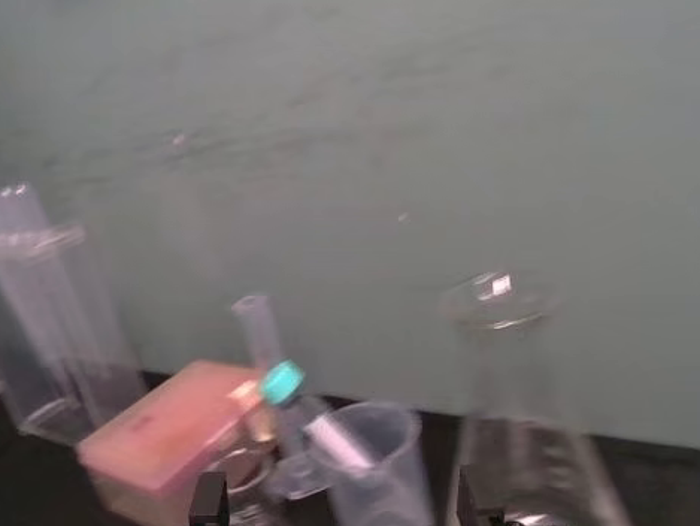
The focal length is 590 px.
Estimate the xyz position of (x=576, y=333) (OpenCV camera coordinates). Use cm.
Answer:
(23.5, 7.4, 62.6)

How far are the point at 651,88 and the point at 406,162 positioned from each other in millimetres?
238

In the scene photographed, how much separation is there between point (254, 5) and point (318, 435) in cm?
53.3

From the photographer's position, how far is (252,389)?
398mm

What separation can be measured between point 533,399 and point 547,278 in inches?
16.18

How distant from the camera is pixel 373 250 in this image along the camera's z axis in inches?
28.22

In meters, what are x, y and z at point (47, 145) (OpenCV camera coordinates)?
(-0.522, -0.202, 0.980)

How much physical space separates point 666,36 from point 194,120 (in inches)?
21.43

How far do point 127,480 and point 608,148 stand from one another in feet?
1.557

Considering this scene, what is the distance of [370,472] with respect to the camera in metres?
0.289

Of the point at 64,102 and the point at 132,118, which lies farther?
the point at 64,102

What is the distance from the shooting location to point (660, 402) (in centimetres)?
60.9

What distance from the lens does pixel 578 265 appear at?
23.47 inches

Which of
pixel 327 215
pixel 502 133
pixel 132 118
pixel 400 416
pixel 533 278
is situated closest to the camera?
pixel 400 416

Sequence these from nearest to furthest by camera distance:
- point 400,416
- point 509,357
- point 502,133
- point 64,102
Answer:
point 509,357 < point 400,416 < point 502,133 < point 64,102

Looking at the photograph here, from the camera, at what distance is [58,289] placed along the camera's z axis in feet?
1.320

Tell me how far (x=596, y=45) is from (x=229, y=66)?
413 mm

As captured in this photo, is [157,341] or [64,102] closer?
[64,102]

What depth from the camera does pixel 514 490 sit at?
0.806 ft

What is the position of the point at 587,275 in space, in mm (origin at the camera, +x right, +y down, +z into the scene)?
(233, 13, 596)

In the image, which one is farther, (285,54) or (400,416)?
(285,54)

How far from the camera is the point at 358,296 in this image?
2.488 ft

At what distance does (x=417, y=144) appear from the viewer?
24.88 inches
